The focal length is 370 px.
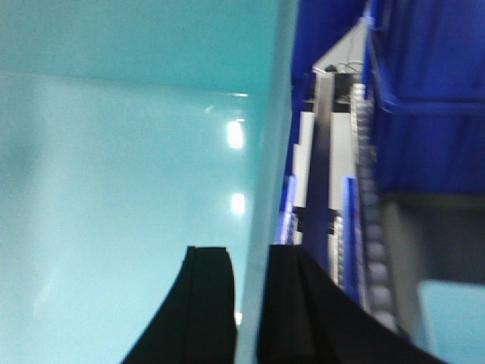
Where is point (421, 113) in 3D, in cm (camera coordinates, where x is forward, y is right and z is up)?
(51.0, 24.2, 7.5)

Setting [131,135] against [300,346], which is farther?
[131,135]

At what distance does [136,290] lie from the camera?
23.5 cm

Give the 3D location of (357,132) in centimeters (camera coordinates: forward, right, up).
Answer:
(76.3, 23.3, 7.6)

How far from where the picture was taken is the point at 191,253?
0.352 feet

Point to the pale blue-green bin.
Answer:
[129,167]

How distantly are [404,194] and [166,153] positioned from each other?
0.501 m

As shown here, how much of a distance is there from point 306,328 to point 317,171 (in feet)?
2.072

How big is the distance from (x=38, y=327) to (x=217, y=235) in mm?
123

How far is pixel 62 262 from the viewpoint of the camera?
0.769 feet

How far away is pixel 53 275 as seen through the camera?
23.7cm

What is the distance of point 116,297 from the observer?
231 mm

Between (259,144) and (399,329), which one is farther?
(399,329)

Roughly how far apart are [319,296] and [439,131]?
52.9cm

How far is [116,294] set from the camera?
0.231 m

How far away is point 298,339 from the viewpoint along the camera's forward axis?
0.260ft

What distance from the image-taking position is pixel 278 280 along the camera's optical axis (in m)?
0.098

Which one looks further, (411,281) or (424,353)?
(411,281)
